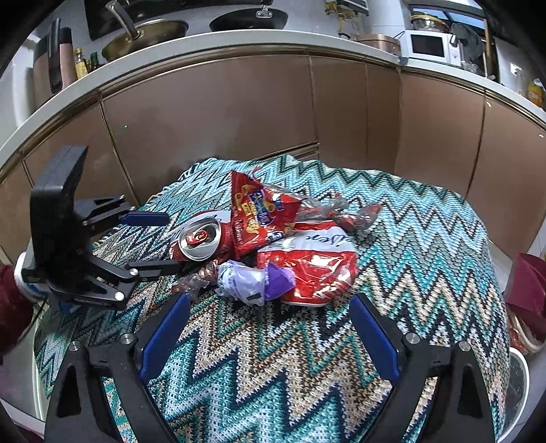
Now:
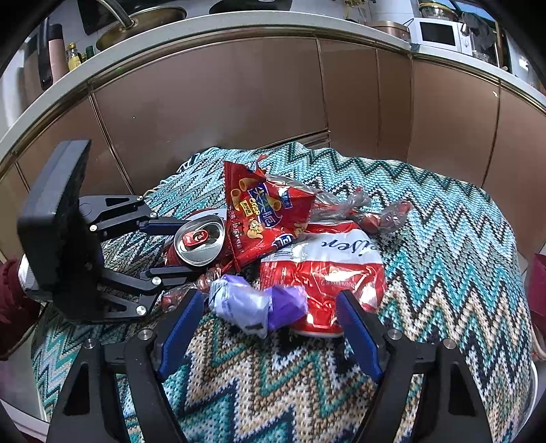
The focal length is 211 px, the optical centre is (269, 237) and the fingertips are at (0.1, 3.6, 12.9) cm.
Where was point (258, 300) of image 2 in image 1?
[257, 275]
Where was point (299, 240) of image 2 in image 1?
[288, 235]
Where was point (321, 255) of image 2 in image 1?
[305, 246]
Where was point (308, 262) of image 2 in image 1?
[295, 251]
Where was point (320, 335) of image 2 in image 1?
[305, 305]
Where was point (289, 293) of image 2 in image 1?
[280, 269]
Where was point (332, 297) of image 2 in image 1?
[315, 278]
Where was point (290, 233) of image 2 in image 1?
[281, 231]
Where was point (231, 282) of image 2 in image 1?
[235, 264]
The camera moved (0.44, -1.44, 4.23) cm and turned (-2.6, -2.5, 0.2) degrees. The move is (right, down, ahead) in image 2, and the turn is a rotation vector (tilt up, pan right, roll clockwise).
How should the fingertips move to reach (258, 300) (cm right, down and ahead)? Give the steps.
In image 1: (257, 275)
Lens distortion: small
Without the rotation = (257, 275) rotated by (2.6, 2.5, -0.2) degrees = (266, 265)
Disparity in y = 265 - 300 = -35 px
Pixels from centre = 265 - 237 = 28 px
Depth = (focal length · move down - pixels from centre · move ahead) / disparity = (211 · (-1.44) - 28 · 4.23) / (-35) = (-303.84 - 118.44) / (-35) = -422.28 / (-35) = 12.1 cm
Right of the camera ≈ -0.7 cm
Down from the camera ≈ 3.8 cm
Offset = (right, down, depth) - fingertips = (-0.7, 3.8, 12.1) - (0.1, 3.6, 12.9) = (-0.8, 0.2, -0.8) cm
Between the fingers? yes
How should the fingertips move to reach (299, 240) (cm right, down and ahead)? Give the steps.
In image 1: (288, 235)
Lens distortion: small
Without the rotation = (288, 235) rotated by (2.6, 2.5, -0.2) degrees = (297, 225)
Disparity in y = 225 - 240 = -15 px
Pixels from centre = 225 - 237 = -12 px
Depth = (focal length · move down - pixels from centre · move ahead) / disparity = (211 · (-1.44) - (-12) · 4.23) / (-15) = (-303.84 - (-50.76)) / (-15) = -253.08 / (-15) = 16.9 cm
Right of the camera = (x - centre x) · depth / focal length = (299 - 269) · 16.9 / 211 = 2.4 cm
Down from the camera = (y - centre y) · depth / focal length = (240 - 237) · 16.9 / 211 = 0.2 cm
Offset = (right, down, depth) - fingertips = (2.4, 0.2, 16.9) - (0.1, 3.6, 12.9) = (2.3, -3.4, 4.0) cm
Between the fingers? no
